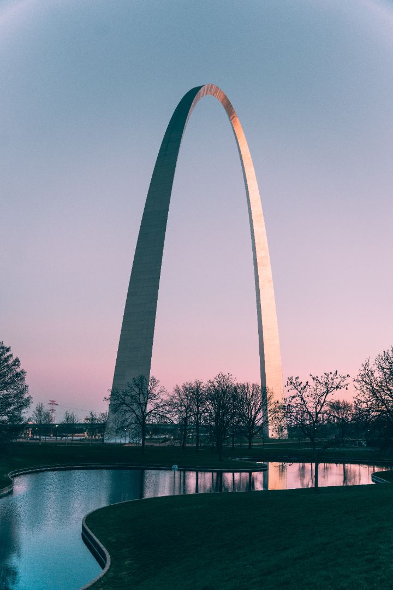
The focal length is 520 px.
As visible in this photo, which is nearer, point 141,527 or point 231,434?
point 141,527

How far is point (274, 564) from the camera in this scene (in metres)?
12.9

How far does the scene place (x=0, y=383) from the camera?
37219 millimetres

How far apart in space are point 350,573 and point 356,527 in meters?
3.48

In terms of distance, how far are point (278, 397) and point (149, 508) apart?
52.7m

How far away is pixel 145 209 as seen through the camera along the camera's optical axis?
201 feet

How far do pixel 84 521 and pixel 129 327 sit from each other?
36.8 m

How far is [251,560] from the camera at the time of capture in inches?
546

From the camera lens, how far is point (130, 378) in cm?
5672

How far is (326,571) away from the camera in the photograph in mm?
11438

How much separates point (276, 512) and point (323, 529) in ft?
14.3

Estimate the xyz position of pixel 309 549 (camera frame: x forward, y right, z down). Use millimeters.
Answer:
(13297, 2885, 6486)

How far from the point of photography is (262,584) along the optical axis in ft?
38.8

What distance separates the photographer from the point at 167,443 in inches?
3009

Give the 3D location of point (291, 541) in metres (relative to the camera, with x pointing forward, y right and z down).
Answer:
(14.71, 2.68, 6.93)

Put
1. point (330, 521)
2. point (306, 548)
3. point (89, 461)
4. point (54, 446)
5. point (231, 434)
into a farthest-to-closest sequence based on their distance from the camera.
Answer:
1. point (231, 434)
2. point (54, 446)
3. point (89, 461)
4. point (330, 521)
5. point (306, 548)

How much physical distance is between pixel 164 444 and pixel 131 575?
60527 millimetres

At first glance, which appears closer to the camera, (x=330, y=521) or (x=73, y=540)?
(x=330, y=521)

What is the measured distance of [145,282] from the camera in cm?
5800

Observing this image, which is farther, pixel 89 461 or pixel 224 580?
pixel 89 461

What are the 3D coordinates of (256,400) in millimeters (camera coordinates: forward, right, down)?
(79438, 9095, 16072)

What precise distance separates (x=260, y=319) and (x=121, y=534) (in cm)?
5132

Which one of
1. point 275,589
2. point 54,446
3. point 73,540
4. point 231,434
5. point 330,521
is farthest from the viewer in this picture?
point 231,434
